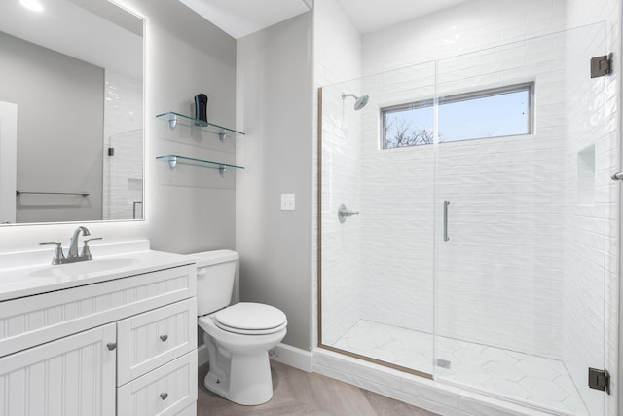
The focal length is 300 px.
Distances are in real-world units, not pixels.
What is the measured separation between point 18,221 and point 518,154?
2658mm

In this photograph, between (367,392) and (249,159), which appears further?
(249,159)

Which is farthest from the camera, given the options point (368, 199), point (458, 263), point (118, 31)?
point (368, 199)

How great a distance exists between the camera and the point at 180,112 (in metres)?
1.95

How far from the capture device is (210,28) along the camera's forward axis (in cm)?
214

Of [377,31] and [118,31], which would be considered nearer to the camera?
[118,31]

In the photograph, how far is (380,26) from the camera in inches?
107

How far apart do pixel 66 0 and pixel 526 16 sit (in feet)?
9.48

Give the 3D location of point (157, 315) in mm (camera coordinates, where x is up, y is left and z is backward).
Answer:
(-451, 650, -1273)

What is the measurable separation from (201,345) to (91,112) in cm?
156

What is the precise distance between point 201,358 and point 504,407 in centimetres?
178

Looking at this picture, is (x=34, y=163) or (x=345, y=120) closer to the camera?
(x=34, y=163)

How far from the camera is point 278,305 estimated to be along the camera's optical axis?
214 cm

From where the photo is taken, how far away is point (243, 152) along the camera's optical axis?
7.57 feet

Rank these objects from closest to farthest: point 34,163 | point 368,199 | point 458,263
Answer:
point 34,163, point 458,263, point 368,199

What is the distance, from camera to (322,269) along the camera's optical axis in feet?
6.95

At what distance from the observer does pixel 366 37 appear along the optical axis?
2836 millimetres

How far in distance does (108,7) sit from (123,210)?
43.1 inches

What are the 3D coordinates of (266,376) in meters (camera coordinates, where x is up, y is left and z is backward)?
(-0.95, 0.25, -1.70)

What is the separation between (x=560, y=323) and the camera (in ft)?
6.05

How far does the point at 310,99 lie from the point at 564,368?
2.26 meters

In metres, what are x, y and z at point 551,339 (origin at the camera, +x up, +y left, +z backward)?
(-0.81, -1.48, -1.86)

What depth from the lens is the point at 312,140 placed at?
6.65 ft
